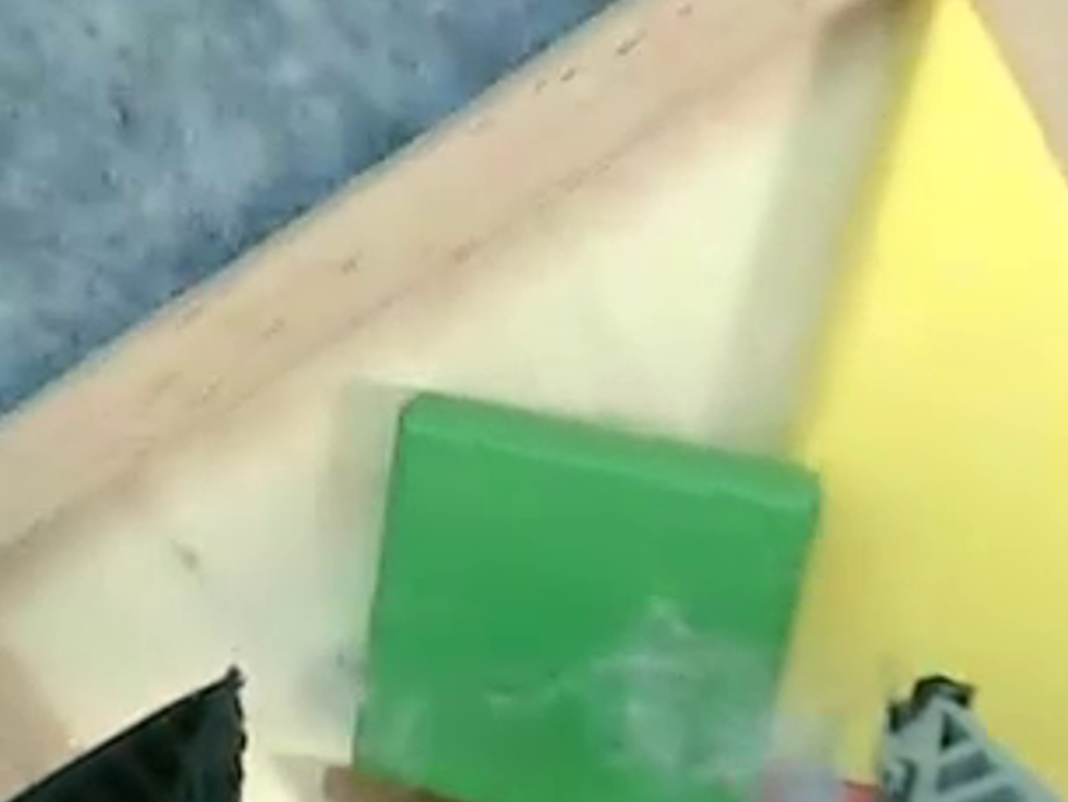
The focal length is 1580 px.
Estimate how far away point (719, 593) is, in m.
0.131
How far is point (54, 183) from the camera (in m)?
0.140
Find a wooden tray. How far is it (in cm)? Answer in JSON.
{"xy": [162, 520], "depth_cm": 14.7}
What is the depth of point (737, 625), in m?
0.131
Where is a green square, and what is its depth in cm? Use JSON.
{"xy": [583, 607], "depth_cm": 13.4}
